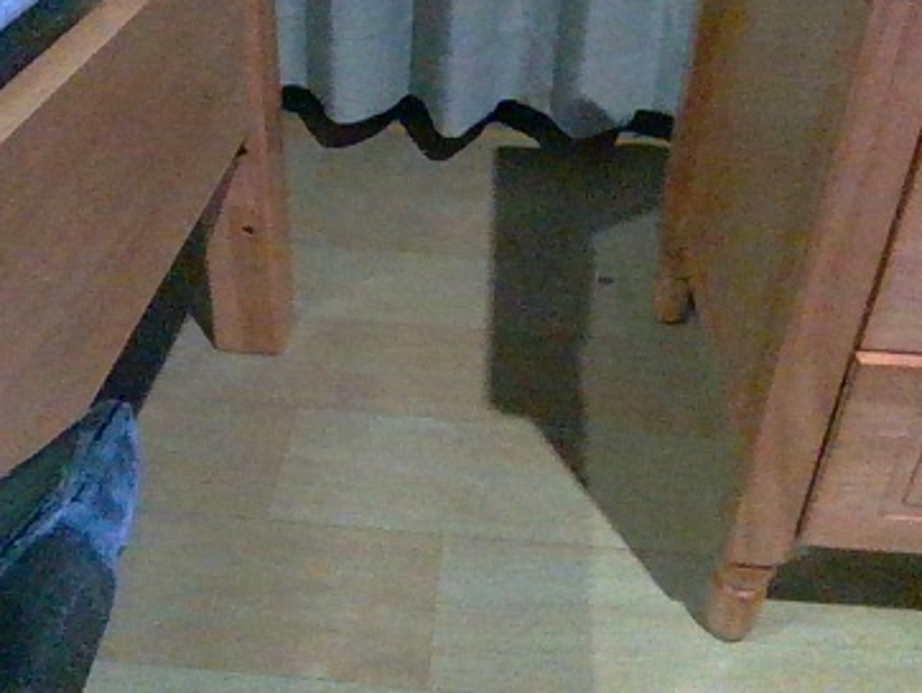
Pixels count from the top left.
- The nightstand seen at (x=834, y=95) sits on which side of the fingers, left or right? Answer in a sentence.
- From the hand's current position, the nightstand seen at (x=834, y=95) is to the right.
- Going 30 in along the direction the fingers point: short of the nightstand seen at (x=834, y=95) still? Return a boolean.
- false
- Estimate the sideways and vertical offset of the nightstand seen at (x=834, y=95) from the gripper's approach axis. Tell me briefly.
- Move 6.8 in right and 4.4 in down.
